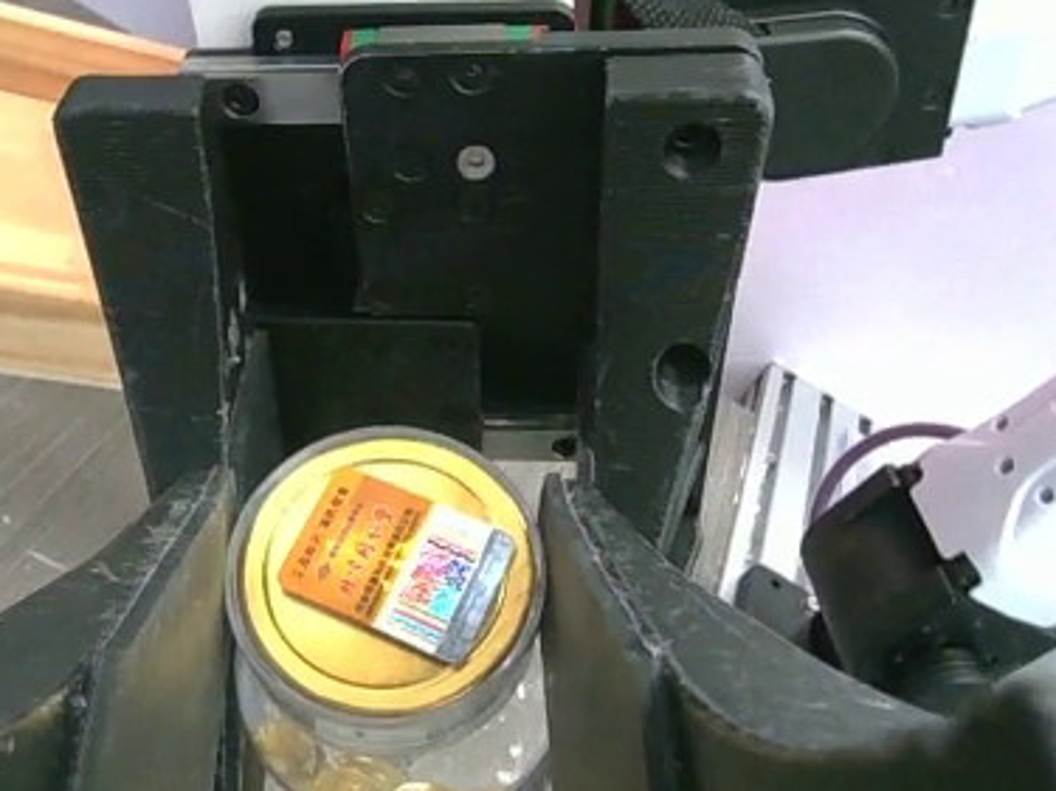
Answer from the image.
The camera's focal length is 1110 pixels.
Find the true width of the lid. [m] 0.036 m
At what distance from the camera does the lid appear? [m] Roughly 0.127 m.
